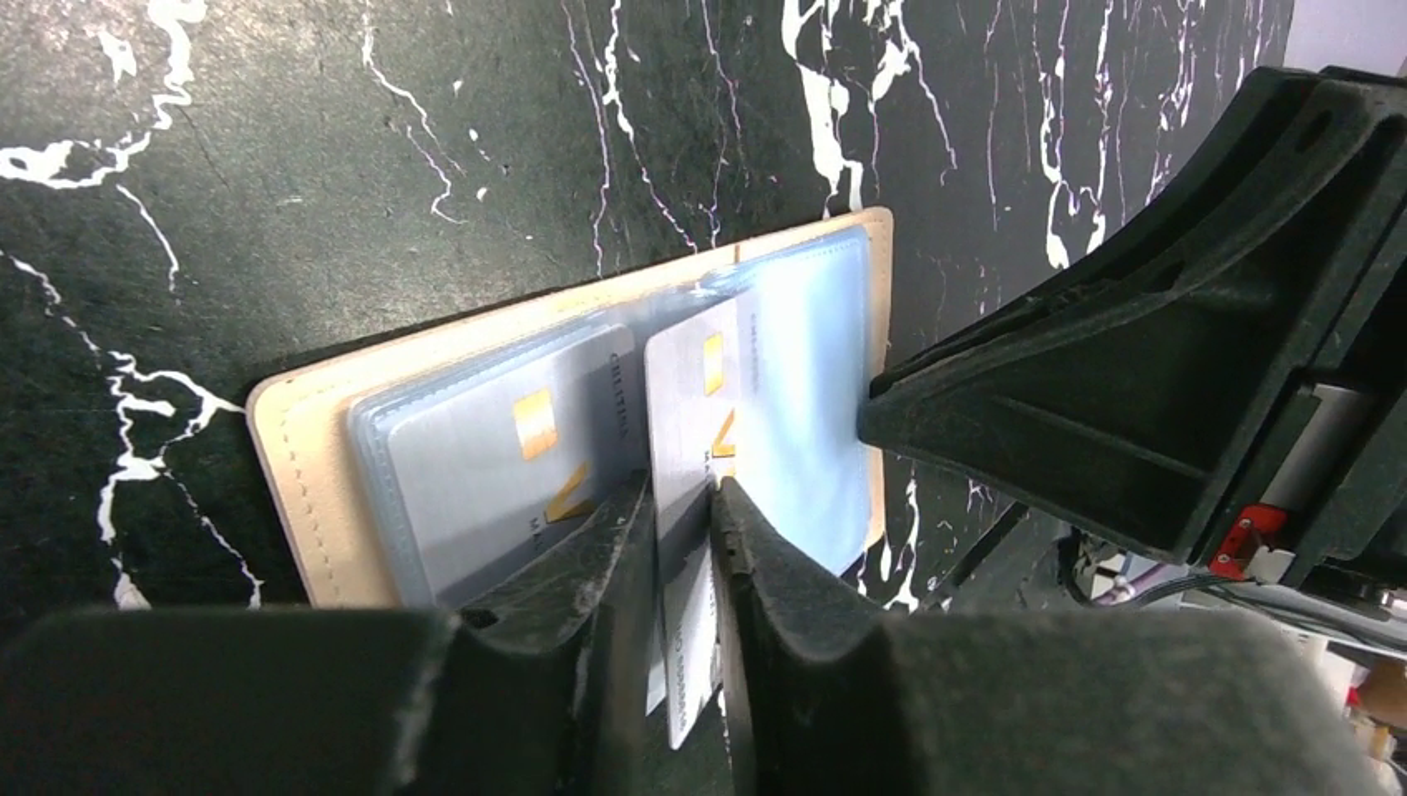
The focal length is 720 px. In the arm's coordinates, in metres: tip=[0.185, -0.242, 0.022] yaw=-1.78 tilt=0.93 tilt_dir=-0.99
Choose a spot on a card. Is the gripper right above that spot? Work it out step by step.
Card: at (691, 352)
Where the gripper would land: (679, 490)
Gap right in the picture ~ 0.001 m
Gap up in the picture ~ 0.029 m
Picture right, in the arm's axes = (cos(yaw), sin(yaw)) = (cos(-1.78), sin(-1.78)) = (-0.208, -0.978)
Picture up, in the arm's axes = (-sin(yaw), cos(yaw)) = (0.978, -0.208)
Move = gap right * picture right + gap up * picture up = 0.001 * (-0.208, -0.978) + 0.029 * (0.978, -0.208) = (0.028, -0.007) m
Target = tip + move = (0.185, -0.242) + (0.028, -0.007) = (0.213, -0.249) m
Distance to move = sqrt(0.028**2 + (-0.007)**2) = 0.029 m
Lined up (within 0.02 m)? 0.029 >= 0.02, so no
